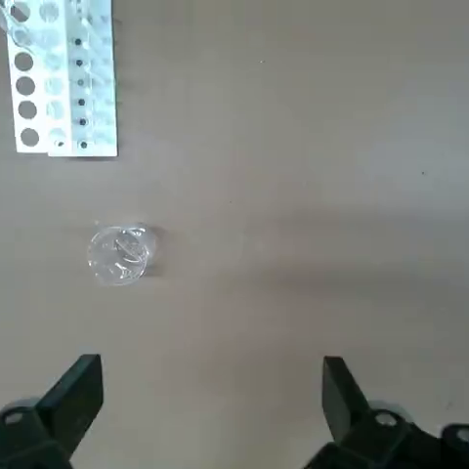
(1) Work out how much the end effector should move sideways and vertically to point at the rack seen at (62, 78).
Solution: Left by 8.2 inches; up by 8.2 inches
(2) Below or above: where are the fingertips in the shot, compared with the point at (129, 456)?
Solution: Above
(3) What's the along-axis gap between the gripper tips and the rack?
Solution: About 12.9 inches
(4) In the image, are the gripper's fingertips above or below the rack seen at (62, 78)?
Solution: Below
